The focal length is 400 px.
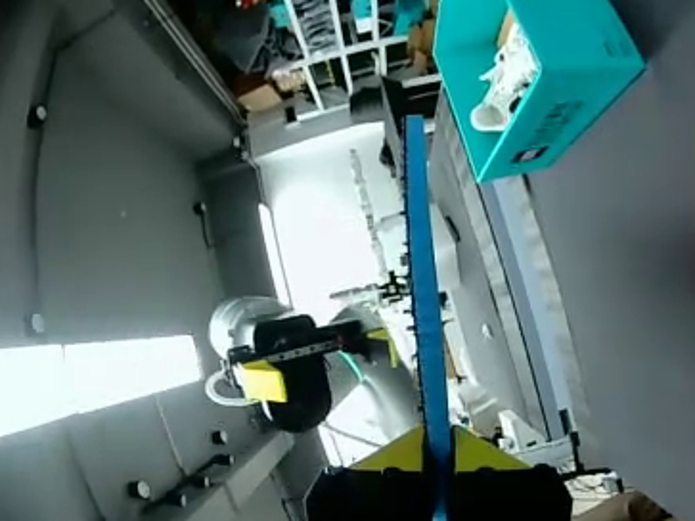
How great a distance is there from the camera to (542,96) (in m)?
0.379

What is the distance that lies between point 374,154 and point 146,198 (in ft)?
9.176

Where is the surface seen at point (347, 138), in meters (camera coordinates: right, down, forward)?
(-0.043, -1.571, 5.085)

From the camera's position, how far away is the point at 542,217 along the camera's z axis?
0.749m

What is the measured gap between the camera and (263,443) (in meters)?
4.241

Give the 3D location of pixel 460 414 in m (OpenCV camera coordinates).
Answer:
(1.254, 1.791, 4.280)

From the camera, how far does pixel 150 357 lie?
205.1 cm

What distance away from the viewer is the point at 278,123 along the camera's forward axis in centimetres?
518.3

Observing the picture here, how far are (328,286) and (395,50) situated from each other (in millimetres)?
2930

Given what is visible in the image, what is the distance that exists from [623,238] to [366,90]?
4.559 metres

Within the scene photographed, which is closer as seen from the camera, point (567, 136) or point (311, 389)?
point (311, 389)

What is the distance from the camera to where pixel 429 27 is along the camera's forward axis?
3187mm

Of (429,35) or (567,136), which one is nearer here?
(567,136)

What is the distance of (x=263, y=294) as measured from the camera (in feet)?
16.630

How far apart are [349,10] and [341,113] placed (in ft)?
5.469

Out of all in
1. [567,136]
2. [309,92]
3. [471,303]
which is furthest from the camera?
[309,92]

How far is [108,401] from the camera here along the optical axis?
5.225ft
